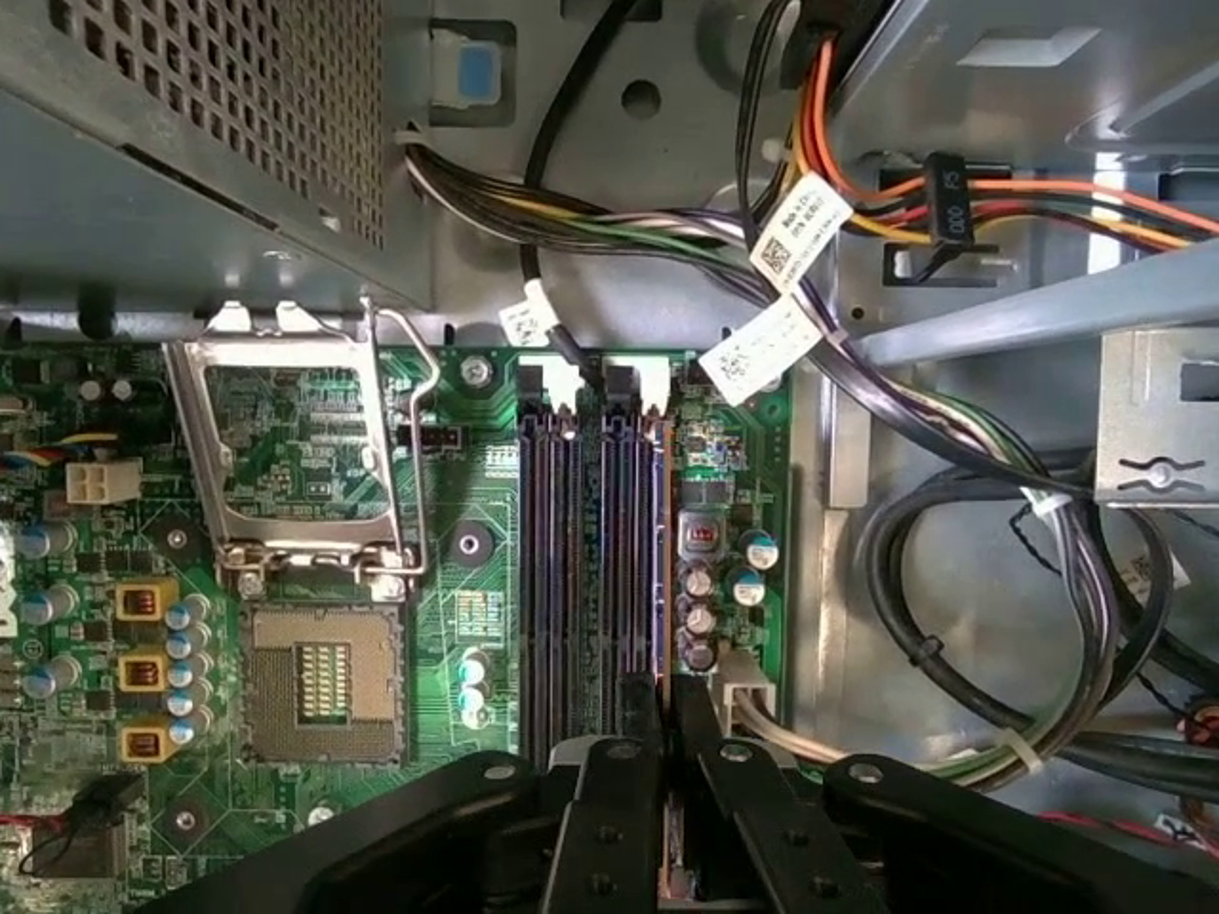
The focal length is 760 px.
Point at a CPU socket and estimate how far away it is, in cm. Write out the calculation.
Location: (320, 675)
Edges: (246, 684), (400, 684)
Size in pixels = 400 - 246 = 154 px
Real size ≈ 4.0 cm
Distance from the camera = focal length * real size / size in pixels = 760 * 4.0 / 154 = 19.7 cm
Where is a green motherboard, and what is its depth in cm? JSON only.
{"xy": [479, 574], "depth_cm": 19.2}
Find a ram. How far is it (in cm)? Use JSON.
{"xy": [661, 553], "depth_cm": 18.4}
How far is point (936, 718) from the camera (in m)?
0.208
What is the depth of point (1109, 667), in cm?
14.3
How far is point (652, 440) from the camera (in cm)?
18.1
